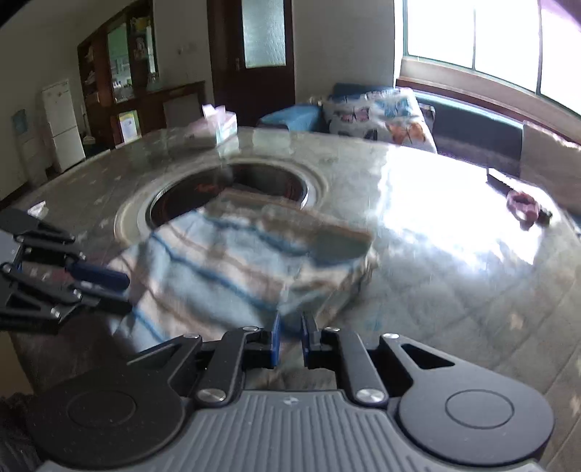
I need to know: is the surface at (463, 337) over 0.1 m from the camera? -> Yes.
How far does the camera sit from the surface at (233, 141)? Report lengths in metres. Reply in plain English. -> Roughly 0.591 m.
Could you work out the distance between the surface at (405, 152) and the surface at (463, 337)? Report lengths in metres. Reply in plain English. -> Somewhere around 0.448 m.
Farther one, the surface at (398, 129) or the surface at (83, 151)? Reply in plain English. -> I'd go with the surface at (83, 151).
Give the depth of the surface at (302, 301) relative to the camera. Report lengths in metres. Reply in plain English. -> That's 0.184 m.
